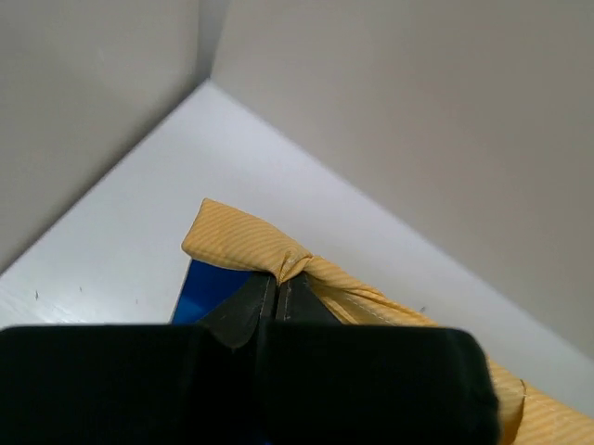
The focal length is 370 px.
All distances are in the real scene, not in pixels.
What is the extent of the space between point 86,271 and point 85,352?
1.630 ft

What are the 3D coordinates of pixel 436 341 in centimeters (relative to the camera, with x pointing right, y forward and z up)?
(1.3, 3.4, -1.1)

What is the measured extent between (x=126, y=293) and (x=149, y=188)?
0.154m

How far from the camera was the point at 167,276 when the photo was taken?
0.495 meters

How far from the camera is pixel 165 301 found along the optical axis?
0.483 metres

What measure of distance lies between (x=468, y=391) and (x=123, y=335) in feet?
0.103

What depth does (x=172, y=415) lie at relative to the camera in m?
0.034

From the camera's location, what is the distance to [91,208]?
19.25 inches

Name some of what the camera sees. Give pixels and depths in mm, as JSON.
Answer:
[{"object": "pillowcase", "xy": [244, 243], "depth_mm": 131}, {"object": "white table", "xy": [111, 260], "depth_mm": 476}]

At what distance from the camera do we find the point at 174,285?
495 millimetres

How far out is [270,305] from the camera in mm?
95

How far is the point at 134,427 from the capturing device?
0.029 m

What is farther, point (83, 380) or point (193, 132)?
point (193, 132)

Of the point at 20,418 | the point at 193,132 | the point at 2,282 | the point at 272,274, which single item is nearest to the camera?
the point at 20,418

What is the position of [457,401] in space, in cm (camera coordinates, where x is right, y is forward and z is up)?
(1.3, 3.0, -1.5)

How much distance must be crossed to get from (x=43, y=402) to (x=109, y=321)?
48.2cm

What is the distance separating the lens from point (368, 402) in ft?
0.100

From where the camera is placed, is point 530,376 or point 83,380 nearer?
point 83,380
